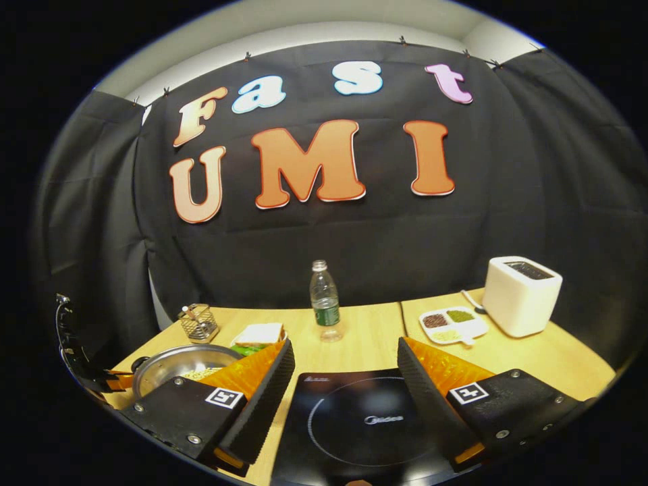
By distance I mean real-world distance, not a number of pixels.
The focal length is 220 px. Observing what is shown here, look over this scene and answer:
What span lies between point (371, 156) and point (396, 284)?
471 millimetres

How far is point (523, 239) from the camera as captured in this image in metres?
0.559

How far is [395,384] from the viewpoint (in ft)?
0.885

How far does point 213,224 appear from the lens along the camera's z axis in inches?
27.75

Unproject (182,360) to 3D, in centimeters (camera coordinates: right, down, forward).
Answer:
(-33.2, 29.5, 33.8)

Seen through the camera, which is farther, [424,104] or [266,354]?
[424,104]

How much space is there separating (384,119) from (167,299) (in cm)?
109.0

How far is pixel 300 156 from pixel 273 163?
0.090m

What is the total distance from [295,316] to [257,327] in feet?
0.472

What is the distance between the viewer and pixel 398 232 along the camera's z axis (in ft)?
2.089

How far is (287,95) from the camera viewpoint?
0.599 meters

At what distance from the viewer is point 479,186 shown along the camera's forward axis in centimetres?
56.7

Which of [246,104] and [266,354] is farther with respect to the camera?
[246,104]

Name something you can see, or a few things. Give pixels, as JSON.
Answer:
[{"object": "cooktop", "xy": [357, 418]}]

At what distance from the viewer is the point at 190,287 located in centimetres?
79.3

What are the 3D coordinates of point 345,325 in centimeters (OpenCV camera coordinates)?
(5.5, 25.2, 54.3)

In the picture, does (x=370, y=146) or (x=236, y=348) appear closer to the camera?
(x=236, y=348)

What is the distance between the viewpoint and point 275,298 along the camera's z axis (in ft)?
2.402
